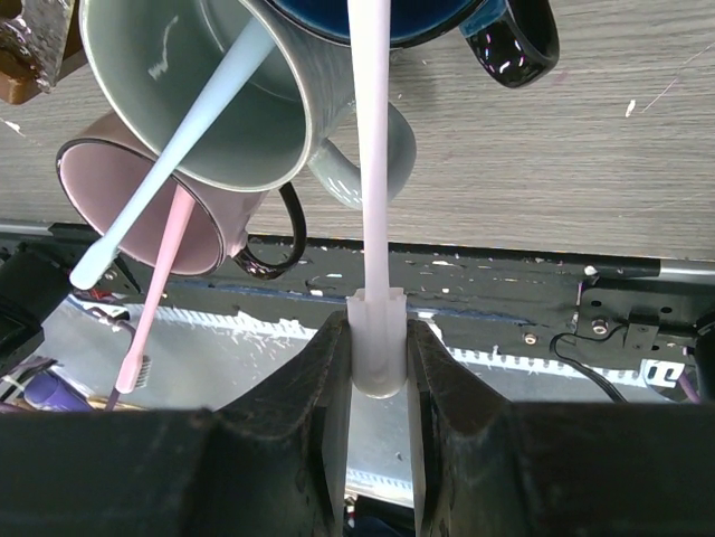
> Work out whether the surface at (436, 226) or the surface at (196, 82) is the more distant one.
The surface at (436, 226).
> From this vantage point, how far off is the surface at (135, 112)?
~8.0 inches.
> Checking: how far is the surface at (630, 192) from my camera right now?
~9.6 inches.
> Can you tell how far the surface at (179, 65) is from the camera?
~8.7 inches.
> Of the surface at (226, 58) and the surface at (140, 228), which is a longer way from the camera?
The surface at (140, 228).
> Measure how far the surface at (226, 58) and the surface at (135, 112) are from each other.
~1.7 inches.
